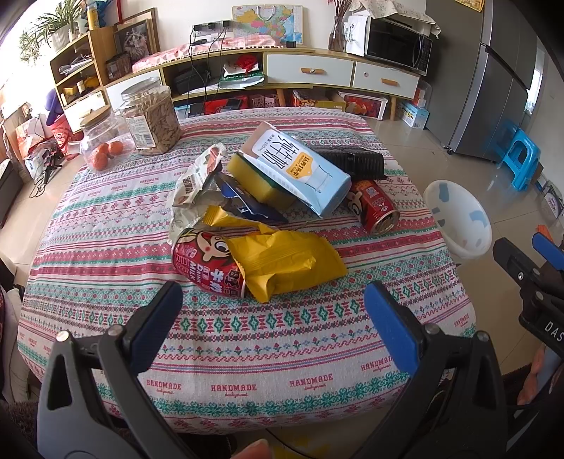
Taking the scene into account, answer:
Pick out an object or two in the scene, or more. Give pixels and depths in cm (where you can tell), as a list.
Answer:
- red cylindrical can (204, 265): 19.1 cm
- boxy pale-blue carton (300, 173): 20.3 cm
- desk (106, 226): 26.8 cm
- yellow sponge (257, 177)
- crinkled yellow wrapper (286, 260): 19.1 cm

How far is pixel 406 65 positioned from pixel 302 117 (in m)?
1.014

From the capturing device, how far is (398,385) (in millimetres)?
142

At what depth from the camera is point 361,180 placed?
25.3 centimetres

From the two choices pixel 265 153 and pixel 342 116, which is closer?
pixel 265 153

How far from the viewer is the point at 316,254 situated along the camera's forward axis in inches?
8.02

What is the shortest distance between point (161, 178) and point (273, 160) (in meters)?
0.221

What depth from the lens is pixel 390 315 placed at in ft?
0.257

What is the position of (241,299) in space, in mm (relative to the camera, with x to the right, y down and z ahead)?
(-32, 79, 211)

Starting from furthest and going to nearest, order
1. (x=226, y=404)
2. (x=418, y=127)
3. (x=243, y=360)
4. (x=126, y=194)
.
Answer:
1. (x=418, y=127)
2. (x=126, y=194)
3. (x=243, y=360)
4. (x=226, y=404)

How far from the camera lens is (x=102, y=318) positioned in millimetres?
182

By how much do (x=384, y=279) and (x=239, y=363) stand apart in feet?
0.589

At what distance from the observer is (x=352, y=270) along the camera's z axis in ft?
0.752

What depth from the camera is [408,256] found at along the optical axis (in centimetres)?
23.6

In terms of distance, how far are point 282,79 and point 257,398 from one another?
119.2 centimetres

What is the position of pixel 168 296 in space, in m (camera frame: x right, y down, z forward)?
(-0.051, 0.036, 0.093)

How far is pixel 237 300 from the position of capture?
21.1cm

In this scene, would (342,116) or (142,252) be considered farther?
(342,116)
